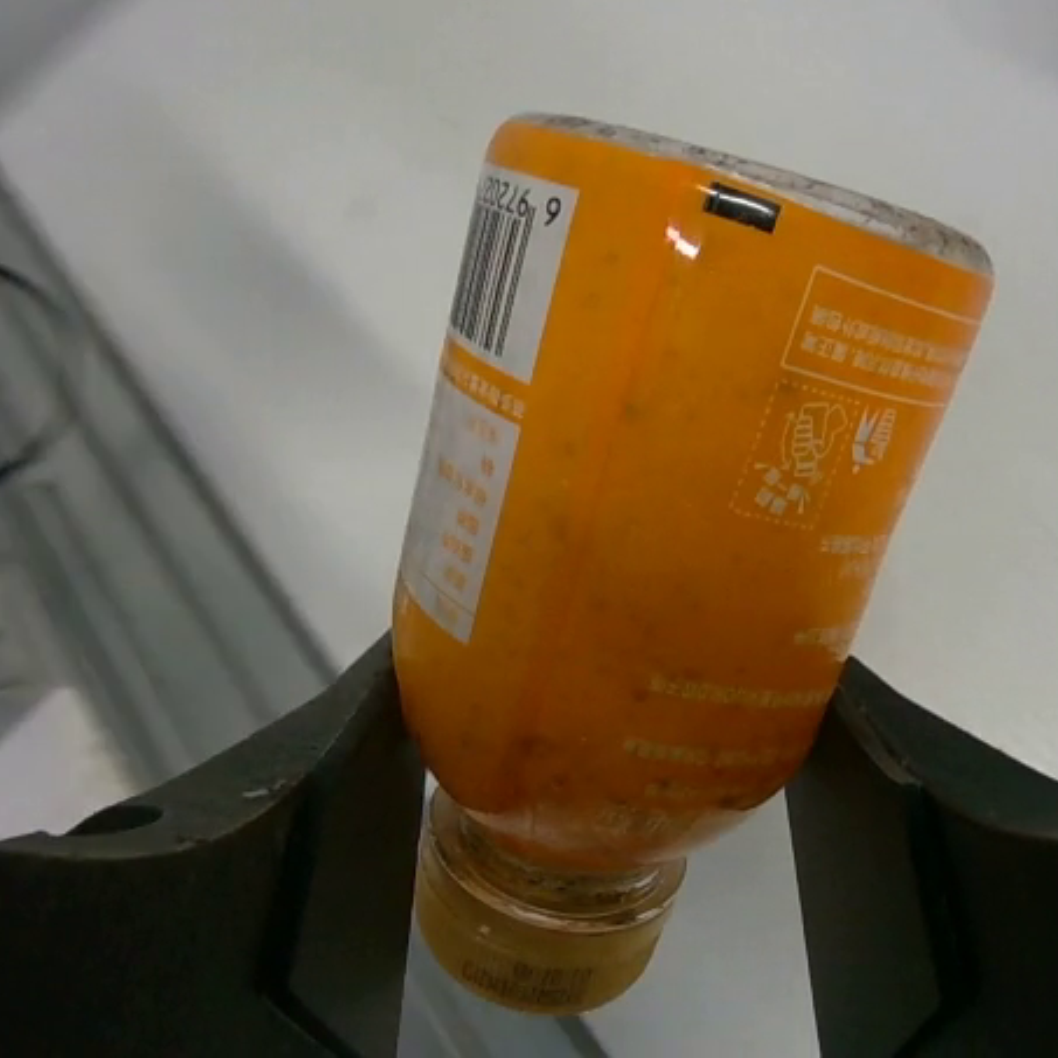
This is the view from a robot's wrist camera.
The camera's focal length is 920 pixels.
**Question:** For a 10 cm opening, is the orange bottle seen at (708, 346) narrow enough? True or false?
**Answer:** True.

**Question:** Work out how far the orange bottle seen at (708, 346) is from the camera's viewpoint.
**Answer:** Roughly 94 mm from the viewpoint.

